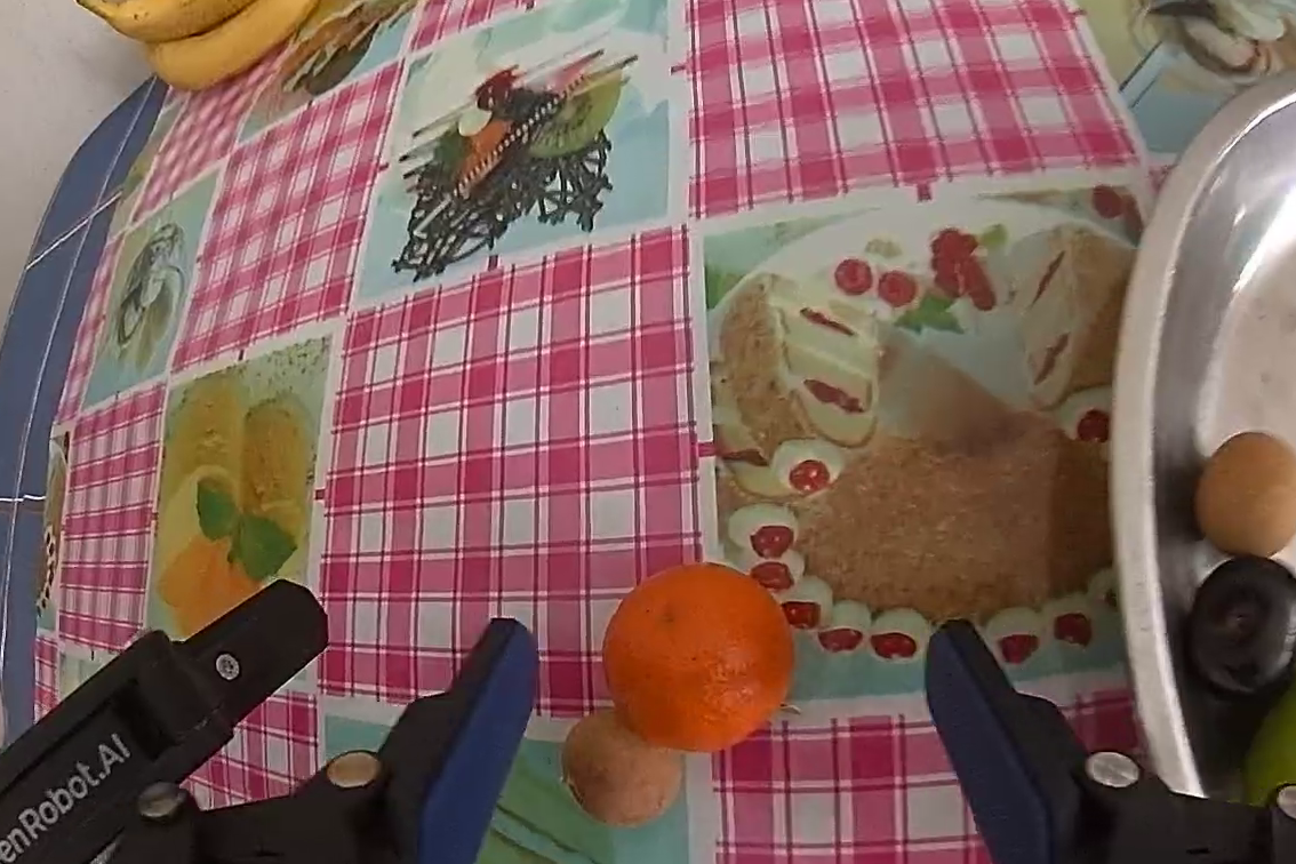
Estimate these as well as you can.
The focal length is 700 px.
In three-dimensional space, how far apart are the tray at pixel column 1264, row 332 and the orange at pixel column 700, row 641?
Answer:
5.9 inches
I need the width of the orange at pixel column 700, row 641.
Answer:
1.4 inches
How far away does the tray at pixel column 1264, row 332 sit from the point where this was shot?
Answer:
5.2 inches
